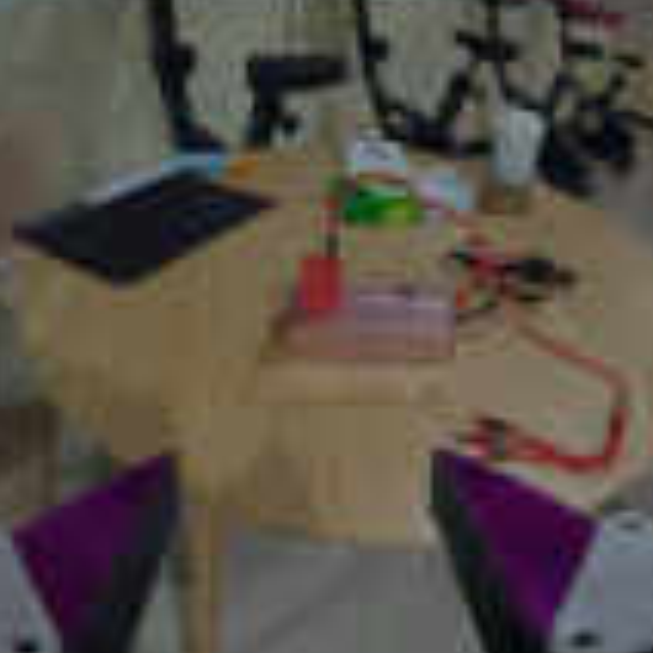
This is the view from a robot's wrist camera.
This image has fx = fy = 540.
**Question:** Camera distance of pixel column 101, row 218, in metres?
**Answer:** about 0.688 m

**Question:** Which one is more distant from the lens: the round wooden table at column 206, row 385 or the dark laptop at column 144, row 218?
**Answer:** the dark laptop

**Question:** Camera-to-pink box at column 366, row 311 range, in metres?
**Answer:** about 0.504 m

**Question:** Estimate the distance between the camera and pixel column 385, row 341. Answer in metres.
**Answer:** about 0.483 m

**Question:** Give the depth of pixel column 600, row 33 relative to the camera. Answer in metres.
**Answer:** about 4.880 m

